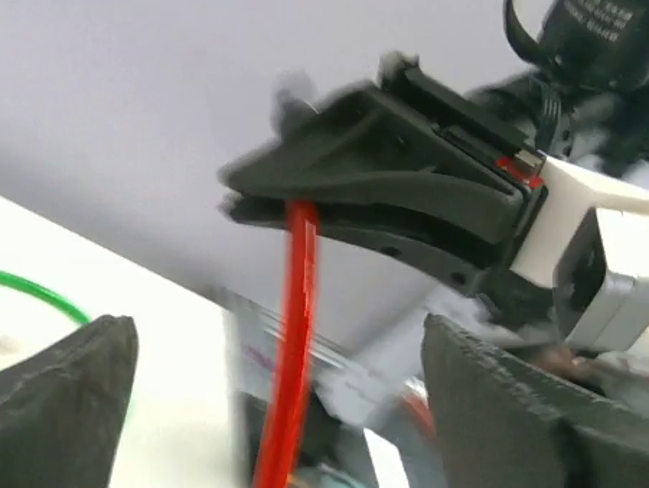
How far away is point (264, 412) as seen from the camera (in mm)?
753

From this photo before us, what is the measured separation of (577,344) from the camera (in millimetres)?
220

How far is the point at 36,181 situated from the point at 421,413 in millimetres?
776

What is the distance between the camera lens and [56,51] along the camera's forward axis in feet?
2.078

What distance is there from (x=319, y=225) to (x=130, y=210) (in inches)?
23.62

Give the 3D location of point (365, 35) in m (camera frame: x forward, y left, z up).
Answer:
(0.703, -0.049, 0.254)

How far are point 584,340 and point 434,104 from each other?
0.113 metres

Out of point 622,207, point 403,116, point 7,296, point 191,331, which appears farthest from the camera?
point 191,331

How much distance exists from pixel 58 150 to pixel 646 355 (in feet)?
2.266

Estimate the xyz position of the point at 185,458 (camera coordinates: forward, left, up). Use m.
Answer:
(0.602, 0.153, -0.235)

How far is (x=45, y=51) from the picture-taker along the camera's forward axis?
630 millimetres

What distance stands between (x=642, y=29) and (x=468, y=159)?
9.3 centimetres

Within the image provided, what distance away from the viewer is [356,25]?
0.692 m

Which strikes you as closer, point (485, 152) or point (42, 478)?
point (42, 478)

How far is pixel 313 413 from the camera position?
0.612 metres

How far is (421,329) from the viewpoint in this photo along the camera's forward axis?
0.588 metres

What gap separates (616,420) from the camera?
8.2 cm

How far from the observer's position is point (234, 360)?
2.574 ft

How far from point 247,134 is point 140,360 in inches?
12.65

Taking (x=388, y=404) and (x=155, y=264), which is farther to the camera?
(x=155, y=264)

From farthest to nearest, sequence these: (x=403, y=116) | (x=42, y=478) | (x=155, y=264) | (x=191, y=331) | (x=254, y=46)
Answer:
(x=155, y=264) > (x=191, y=331) > (x=254, y=46) > (x=403, y=116) > (x=42, y=478)

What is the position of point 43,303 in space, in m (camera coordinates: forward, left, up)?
(0.607, 0.315, -0.067)

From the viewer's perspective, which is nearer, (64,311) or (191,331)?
(64,311)
